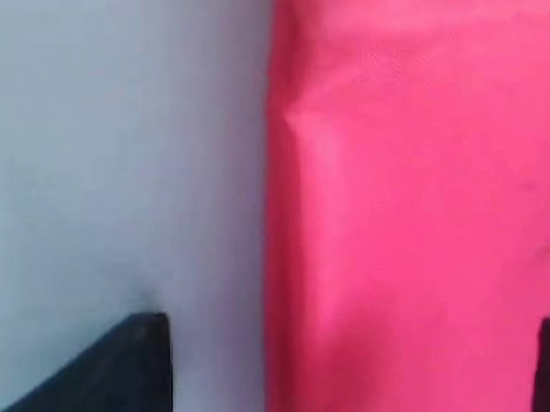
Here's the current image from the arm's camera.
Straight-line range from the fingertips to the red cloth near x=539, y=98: 7.2 cm.
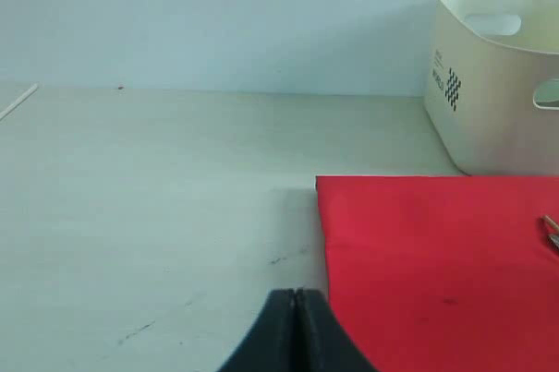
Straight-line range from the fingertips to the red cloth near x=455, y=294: 25.3 cm.
